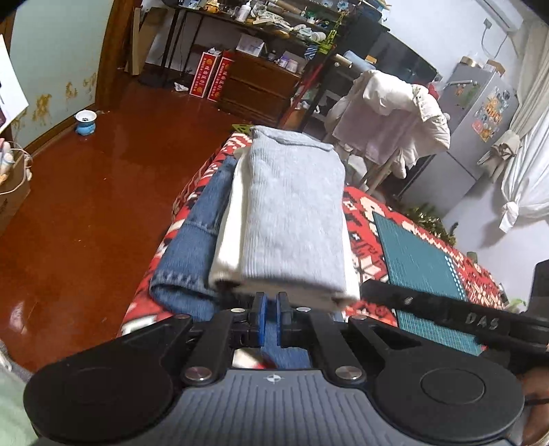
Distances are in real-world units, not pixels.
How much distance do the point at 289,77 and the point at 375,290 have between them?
1747 millimetres

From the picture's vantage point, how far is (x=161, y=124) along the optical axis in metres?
1.329

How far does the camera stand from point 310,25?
136.4cm

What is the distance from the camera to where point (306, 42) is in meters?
1.351

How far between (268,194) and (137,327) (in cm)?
16.4

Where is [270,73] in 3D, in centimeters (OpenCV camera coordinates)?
(-2.5, -116.8, 152.9)

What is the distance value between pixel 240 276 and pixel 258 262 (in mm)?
21

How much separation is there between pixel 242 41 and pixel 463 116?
167.3 centimetres

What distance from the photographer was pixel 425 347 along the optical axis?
6.4 cm

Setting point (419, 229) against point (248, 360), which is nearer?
point (248, 360)

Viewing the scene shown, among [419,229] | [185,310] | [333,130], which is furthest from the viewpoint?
[333,130]

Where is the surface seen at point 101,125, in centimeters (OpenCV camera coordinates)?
(-98.9, -65.5, 110.4)

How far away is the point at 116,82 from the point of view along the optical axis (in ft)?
4.914

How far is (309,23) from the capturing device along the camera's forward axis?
1.358 metres

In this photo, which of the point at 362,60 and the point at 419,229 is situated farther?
the point at 362,60

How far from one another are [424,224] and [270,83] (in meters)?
1.536

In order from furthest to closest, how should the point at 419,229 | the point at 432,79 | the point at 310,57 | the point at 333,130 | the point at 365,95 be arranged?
the point at 432,79 > the point at 310,57 > the point at 333,130 > the point at 365,95 > the point at 419,229

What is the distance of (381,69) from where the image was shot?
1478mm

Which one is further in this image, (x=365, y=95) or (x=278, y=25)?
(x=278, y=25)

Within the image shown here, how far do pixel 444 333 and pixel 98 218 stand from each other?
106.6 cm

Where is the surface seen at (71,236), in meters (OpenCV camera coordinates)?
(-0.706, -0.011, 0.682)

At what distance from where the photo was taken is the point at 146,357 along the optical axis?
6.0 centimetres

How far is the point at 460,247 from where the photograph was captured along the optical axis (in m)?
1.691
